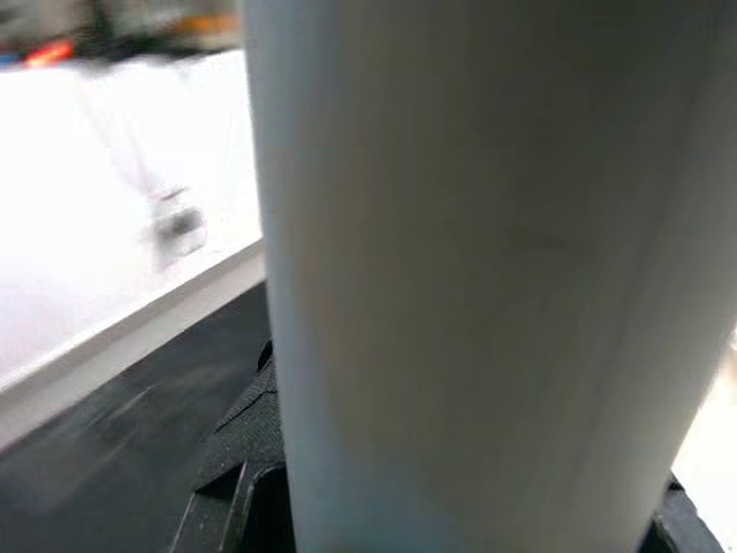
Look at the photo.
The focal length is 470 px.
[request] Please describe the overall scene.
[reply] A large, smooth grey object stands very close to the camera and hides much of the view. To its left, a bright white surface with a pale edge lies above a dark area, and blurred colours appear in the upper left corner. Black parts, probably belonging to the gripper, are partly visible at the bottom.
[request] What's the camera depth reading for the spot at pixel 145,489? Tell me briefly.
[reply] Approximately 25.1cm.
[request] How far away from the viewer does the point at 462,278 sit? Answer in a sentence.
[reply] It's about 4.2cm away.
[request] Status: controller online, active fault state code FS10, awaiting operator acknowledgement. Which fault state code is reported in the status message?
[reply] The reported fault state code is FS10.
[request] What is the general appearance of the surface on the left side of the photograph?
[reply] It is a very bright white surface with a pale edge, above a dark area.
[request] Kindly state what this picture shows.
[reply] The picture shows a close view of a smooth grey object in front of a bright white surface, with black parts partly visible along the bottom.
